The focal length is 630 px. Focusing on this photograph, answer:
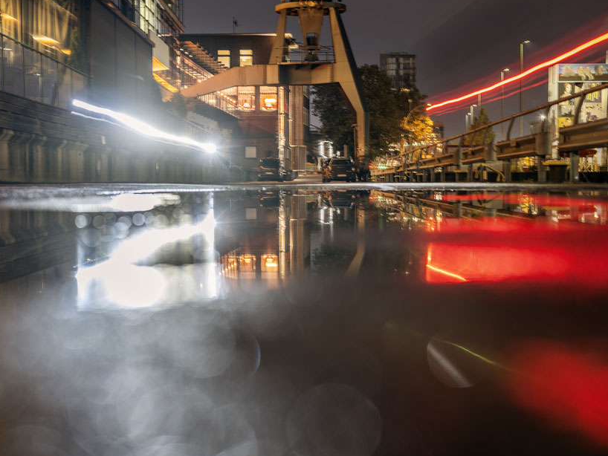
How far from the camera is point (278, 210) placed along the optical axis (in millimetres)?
8225

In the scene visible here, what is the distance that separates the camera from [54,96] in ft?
52.4

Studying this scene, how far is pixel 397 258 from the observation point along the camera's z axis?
3.80m

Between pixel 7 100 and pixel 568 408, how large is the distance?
12.7 m

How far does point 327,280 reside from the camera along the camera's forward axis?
2.99m

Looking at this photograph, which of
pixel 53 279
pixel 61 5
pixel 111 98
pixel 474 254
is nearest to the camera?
pixel 53 279

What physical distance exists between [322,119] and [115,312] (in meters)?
59.0

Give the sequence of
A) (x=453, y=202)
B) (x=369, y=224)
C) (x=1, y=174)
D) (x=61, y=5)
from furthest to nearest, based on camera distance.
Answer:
(x=61, y=5), (x=1, y=174), (x=453, y=202), (x=369, y=224)

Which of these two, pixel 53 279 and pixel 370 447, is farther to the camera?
pixel 53 279

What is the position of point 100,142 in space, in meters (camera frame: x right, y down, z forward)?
(-5.83, -2.44, 17.94)

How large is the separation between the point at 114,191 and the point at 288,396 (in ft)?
36.1

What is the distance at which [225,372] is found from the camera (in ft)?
5.22

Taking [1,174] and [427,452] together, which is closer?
[427,452]

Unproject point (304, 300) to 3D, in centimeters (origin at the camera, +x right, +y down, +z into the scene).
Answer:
(0, 29, 249)

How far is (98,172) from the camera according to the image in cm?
1813

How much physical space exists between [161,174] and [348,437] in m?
25.3

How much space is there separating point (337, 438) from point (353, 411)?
14 centimetres

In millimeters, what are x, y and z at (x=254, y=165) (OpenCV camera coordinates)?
(-5276, -6699, 66871)

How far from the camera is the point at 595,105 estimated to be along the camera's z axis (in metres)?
43.2

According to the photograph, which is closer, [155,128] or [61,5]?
[155,128]

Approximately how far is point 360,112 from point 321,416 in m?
40.7

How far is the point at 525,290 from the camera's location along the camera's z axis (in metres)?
2.79

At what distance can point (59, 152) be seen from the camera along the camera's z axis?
15.1m
